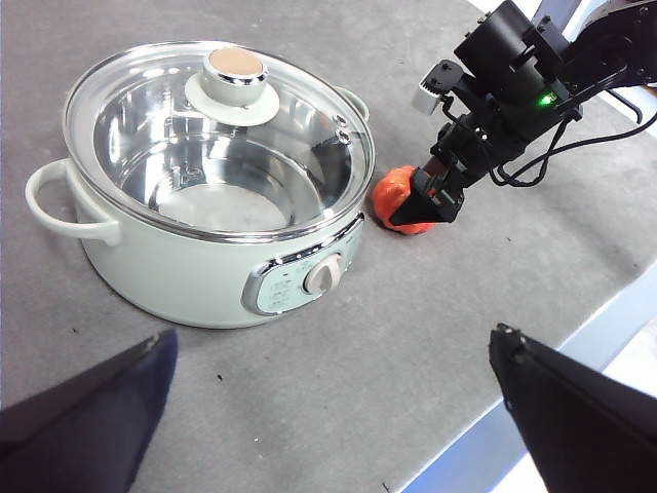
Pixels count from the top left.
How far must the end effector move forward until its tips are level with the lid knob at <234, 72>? 0.239 meters
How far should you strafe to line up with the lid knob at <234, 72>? left by 0.072 meters
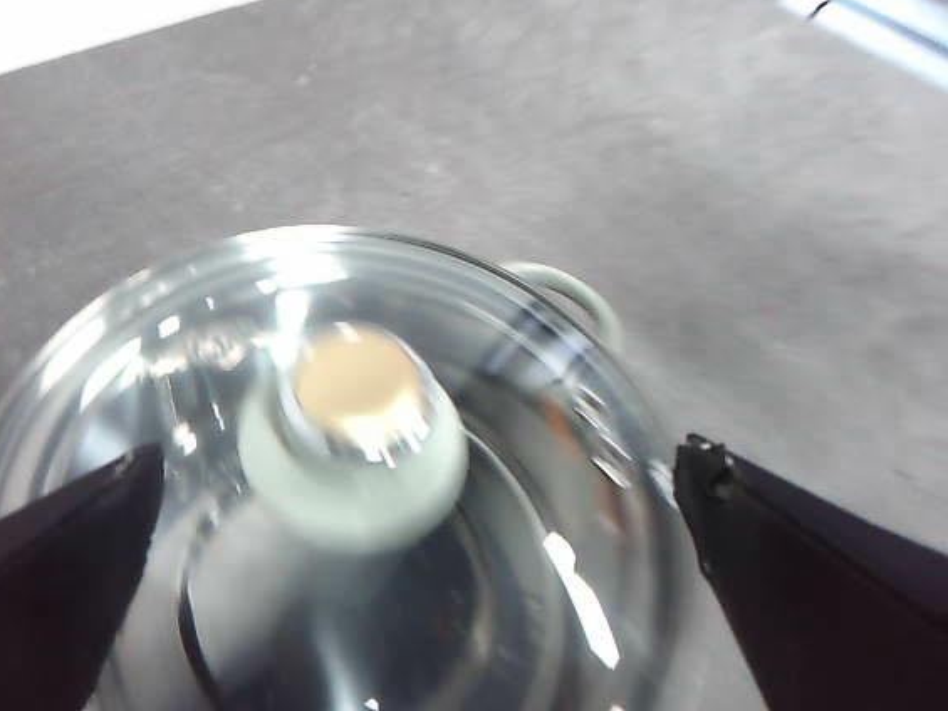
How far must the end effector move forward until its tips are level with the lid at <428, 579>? 0.173 meters
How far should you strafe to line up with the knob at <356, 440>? left by 0.019 meters
